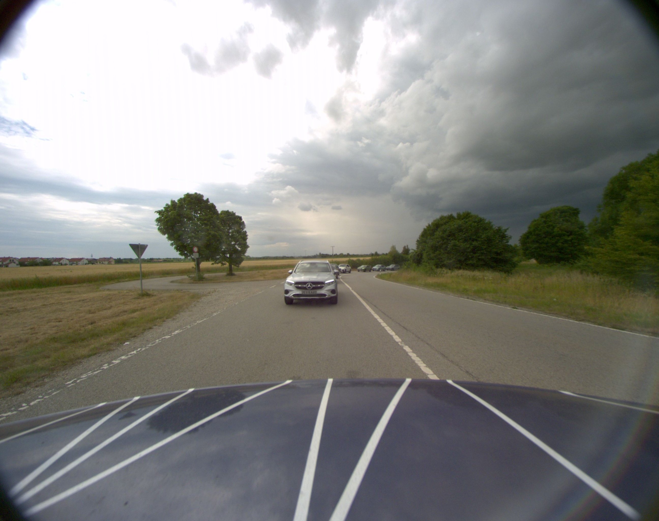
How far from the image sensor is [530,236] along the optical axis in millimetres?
39987

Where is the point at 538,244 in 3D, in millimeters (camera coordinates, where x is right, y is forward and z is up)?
(33871, 37796, 3061)

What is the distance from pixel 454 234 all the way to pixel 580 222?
26.7 metres

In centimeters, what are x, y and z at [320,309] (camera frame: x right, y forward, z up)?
(-36, 808, -161)

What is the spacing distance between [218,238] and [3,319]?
48.7 ft

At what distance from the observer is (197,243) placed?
2303cm

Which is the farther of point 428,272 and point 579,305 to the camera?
point 428,272

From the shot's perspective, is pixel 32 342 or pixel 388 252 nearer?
pixel 32 342

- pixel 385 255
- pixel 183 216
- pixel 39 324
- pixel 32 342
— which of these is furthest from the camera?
pixel 385 255

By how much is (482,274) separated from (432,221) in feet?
63.4

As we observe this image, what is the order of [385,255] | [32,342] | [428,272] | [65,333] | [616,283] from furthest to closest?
[385,255], [428,272], [616,283], [65,333], [32,342]

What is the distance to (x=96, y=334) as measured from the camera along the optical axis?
5.70 metres

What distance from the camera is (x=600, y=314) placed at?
678 cm

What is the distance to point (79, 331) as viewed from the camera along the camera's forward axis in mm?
6126

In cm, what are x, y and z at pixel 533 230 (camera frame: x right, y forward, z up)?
(3361, 3846, 544)

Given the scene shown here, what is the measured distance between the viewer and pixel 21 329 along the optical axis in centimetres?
668

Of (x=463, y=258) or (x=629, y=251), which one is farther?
(x=463, y=258)

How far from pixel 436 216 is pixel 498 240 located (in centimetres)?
1361

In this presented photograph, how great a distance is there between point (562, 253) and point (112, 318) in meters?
54.3

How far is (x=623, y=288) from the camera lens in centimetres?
927

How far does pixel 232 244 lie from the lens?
26816mm

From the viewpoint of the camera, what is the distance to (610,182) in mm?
17569

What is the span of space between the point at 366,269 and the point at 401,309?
44656mm
